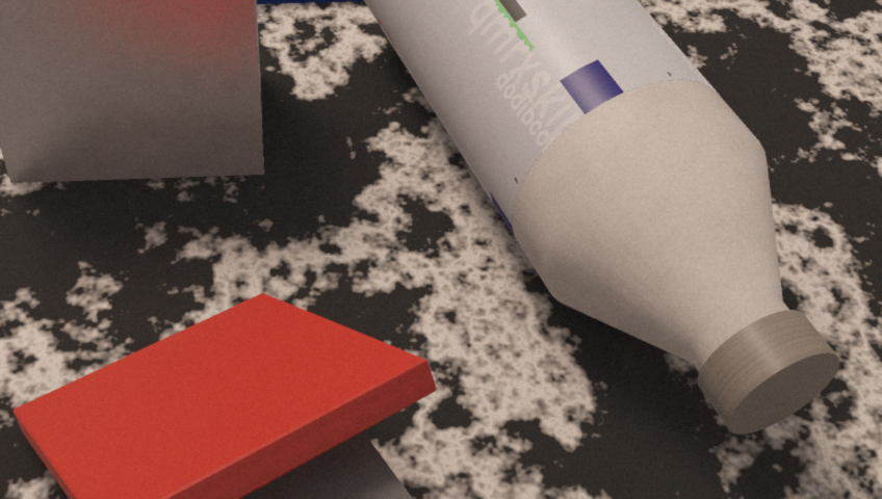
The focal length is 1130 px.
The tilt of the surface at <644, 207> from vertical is 45°.
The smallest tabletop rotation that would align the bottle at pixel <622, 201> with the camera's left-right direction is 65°.
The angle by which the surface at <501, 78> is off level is 52°.
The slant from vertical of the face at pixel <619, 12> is 76°.
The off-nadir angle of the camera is 40°.
